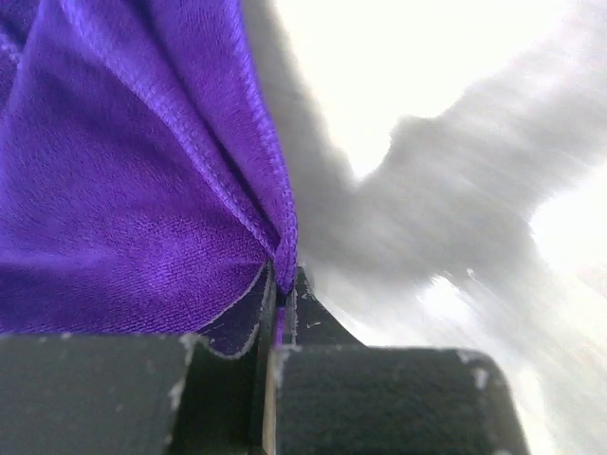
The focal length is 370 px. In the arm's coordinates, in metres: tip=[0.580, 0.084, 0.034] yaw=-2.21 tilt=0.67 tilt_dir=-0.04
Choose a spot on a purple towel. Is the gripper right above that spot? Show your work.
Purple towel: at (148, 206)
Where the gripper would land: (302, 260)
Error right in the picture ≈ -0.065 m
Error up in the picture ≈ 0.022 m
Picture right, in the arm's axes = (cos(yaw), sin(yaw)) = (cos(-2.21), sin(-2.21)) = (-0.597, -0.803)
Picture up, in the arm's axes = (-sin(yaw), cos(yaw)) = (0.803, -0.597)
Move = error right · picture right + error up · picture up = -0.065 · (-0.597, -0.803) + 0.022 · (0.803, -0.597) = (0.056, 0.039) m
Target = tip + move = (0.580, 0.084) + (0.056, 0.039) = (0.636, 0.123) m
Distance to move = √(0.056² + 0.039²) = 0.068 m
Lined up (within 0.02 m)? 0.068 ≥ 0.02, so no
